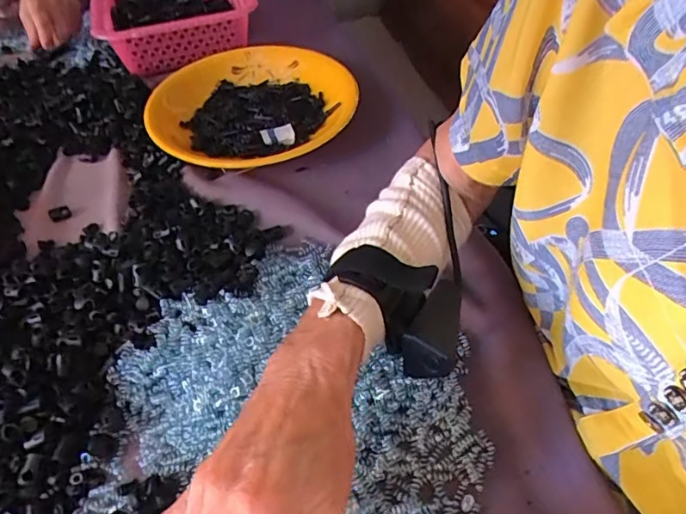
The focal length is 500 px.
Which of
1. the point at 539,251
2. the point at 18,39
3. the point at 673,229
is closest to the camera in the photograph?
the point at 673,229

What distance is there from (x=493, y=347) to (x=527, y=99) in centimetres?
20.0

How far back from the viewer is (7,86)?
26.53 inches

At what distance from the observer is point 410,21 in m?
1.549

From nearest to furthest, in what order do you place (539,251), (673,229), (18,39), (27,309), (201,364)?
(673,229)
(539,251)
(201,364)
(27,309)
(18,39)

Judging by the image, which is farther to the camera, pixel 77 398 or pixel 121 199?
pixel 121 199

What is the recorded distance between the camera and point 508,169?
32.1cm

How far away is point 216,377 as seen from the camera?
36.8cm

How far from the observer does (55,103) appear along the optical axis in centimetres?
61.9

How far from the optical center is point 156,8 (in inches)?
28.35

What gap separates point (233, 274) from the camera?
0.435m

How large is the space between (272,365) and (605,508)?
8.77 inches

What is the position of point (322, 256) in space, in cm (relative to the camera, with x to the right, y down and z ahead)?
(-1.9, 0.0, 46.7)

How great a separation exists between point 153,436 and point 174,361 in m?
0.055

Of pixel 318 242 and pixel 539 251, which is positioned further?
pixel 318 242

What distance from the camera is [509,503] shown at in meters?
0.328

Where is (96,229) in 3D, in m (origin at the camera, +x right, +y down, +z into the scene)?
(-0.254, -0.029, 0.514)

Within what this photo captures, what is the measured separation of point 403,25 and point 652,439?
150.8 centimetres

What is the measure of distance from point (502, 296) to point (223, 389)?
0.236 meters

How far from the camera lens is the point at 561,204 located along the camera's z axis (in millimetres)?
302

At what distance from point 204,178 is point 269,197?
0.082 metres

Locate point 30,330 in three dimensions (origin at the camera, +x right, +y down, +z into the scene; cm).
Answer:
(-25.3, 6.0, 40.3)

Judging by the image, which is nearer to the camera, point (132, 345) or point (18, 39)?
point (132, 345)
